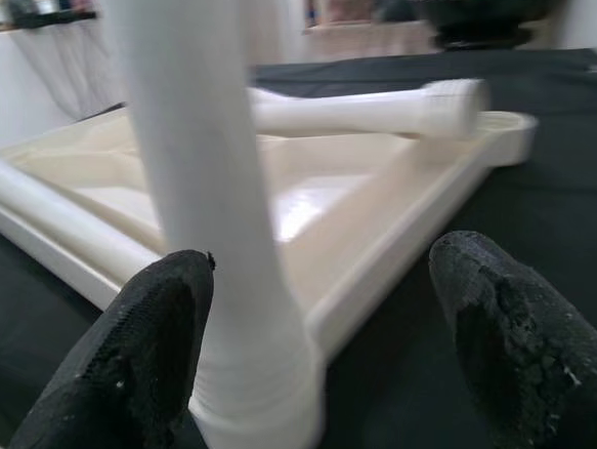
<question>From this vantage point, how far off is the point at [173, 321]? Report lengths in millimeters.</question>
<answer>approximately 76 mm</answer>
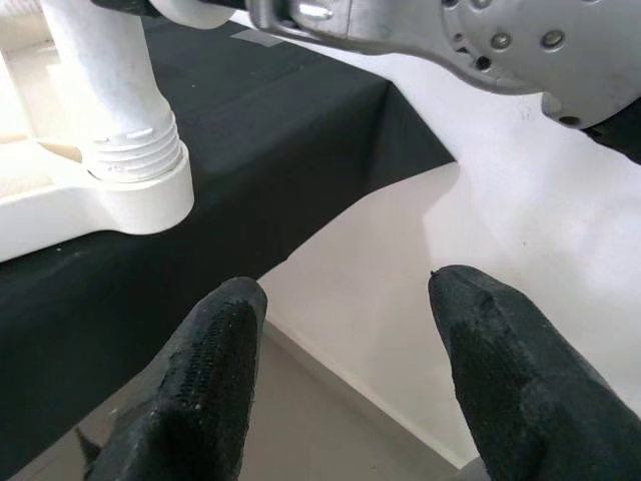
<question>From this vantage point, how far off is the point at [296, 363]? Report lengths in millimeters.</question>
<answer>approximately 913 mm</answer>
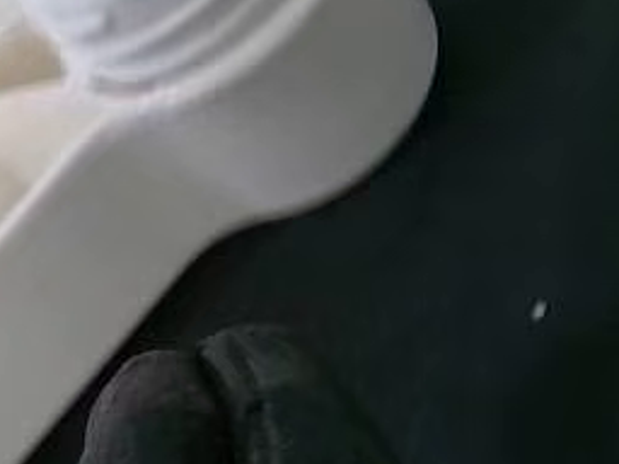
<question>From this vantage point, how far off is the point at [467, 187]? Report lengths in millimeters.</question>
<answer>approximately 170 mm</answer>
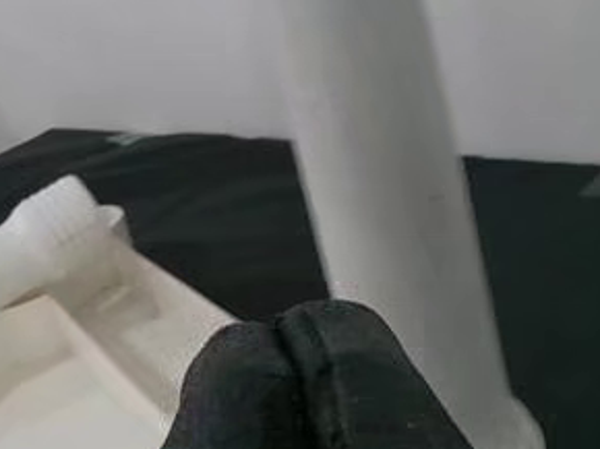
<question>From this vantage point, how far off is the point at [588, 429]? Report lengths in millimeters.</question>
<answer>approximately 299 mm</answer>
